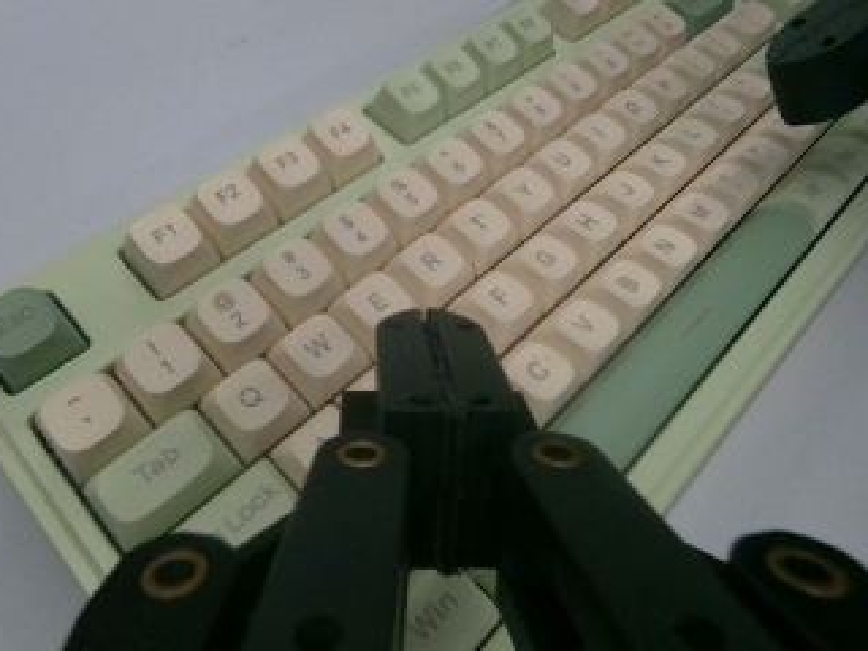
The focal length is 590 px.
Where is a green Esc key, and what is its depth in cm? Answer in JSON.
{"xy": [28, 334], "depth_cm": 12.6}
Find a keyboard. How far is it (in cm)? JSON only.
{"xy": [562, 185], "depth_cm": 16.9}
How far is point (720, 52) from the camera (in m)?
0.21
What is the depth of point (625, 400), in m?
0.13
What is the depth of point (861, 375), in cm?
17.1
